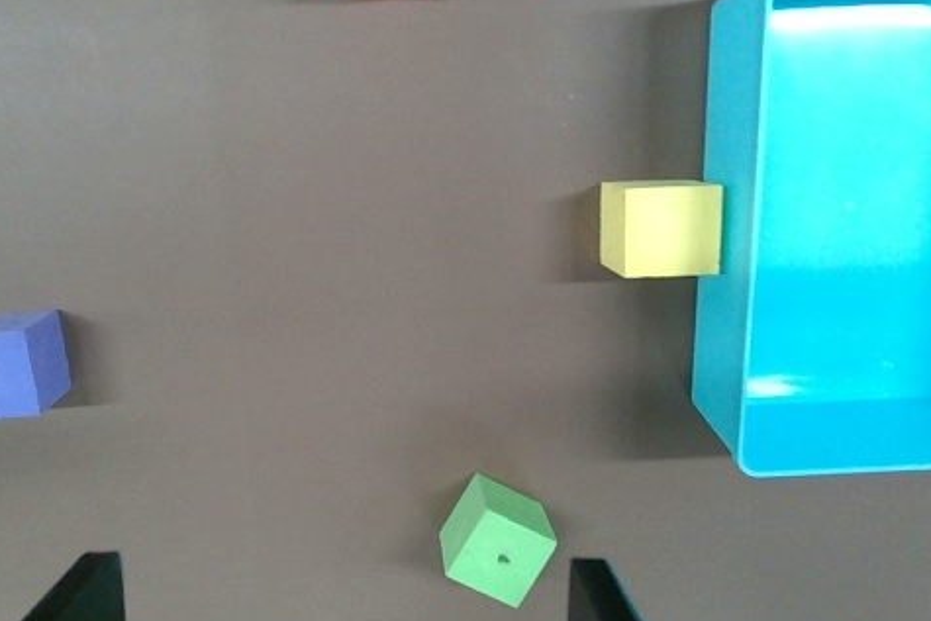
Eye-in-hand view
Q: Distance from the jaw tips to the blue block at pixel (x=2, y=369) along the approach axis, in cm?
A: ~33.7 cm
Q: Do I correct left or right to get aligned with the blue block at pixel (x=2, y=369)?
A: left
